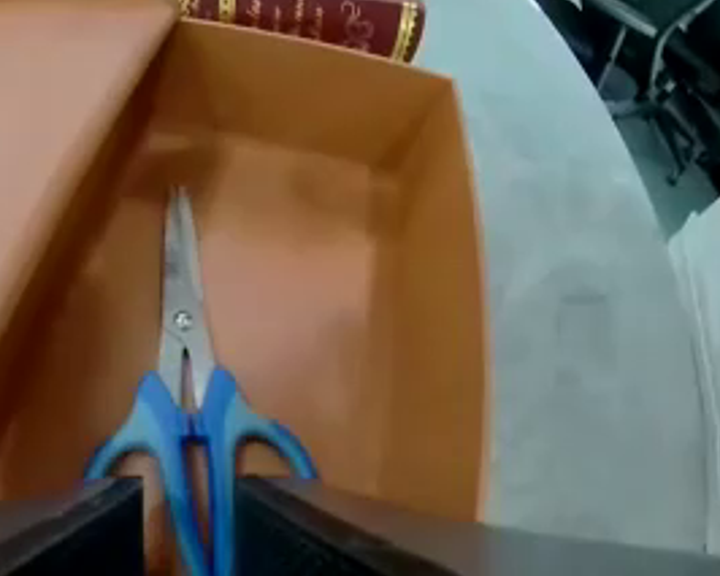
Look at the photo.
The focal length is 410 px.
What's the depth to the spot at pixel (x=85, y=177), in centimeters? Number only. 9.6
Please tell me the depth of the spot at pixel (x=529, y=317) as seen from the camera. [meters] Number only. 0.194
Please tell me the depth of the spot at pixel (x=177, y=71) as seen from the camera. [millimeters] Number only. 144
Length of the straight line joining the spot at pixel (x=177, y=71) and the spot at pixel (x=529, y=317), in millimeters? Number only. 185
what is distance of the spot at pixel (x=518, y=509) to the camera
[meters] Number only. 0.153
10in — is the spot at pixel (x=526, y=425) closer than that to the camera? Yes
